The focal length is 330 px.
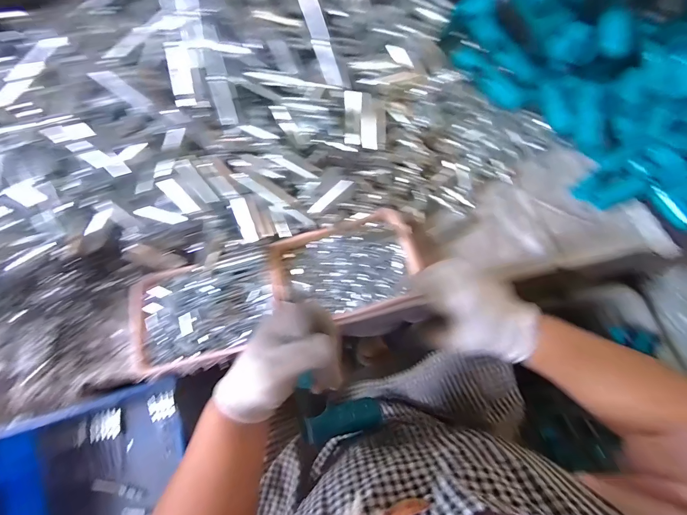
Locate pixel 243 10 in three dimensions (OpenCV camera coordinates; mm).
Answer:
(-130, -323, 428)

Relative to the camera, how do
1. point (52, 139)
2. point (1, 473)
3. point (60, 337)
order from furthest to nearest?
point (1, 473)
point (60, 337)
point (52, 139)

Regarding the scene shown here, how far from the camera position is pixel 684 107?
0.500 m

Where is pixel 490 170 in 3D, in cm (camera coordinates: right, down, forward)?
(24.3, -14.4, 54.1)

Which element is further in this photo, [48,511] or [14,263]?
[48,511]

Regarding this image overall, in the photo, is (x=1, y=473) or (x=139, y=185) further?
(x=1, y=473)

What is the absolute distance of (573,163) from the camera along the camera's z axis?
54.6 cm

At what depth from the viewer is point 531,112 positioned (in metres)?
0.549

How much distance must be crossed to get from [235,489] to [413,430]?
0.711ft

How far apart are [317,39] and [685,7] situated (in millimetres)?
561

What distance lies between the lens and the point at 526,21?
19.35 inches

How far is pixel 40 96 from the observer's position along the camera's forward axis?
423 millimetres

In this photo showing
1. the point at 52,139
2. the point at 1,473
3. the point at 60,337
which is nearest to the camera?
the point at 52,139

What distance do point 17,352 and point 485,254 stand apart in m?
0.729

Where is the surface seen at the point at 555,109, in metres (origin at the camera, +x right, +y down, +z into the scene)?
(0.352, -0.246, 0.544)

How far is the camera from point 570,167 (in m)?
0.546

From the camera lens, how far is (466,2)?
1.623ft

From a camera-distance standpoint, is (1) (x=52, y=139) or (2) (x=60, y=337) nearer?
(1) (x=52, y=139)

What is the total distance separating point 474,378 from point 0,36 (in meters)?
0.842

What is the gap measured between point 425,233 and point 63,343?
1.862 feet

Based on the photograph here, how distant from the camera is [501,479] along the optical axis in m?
0.269

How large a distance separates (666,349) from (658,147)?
44.4 centimetres

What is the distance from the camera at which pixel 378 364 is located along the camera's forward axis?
97.2 cm
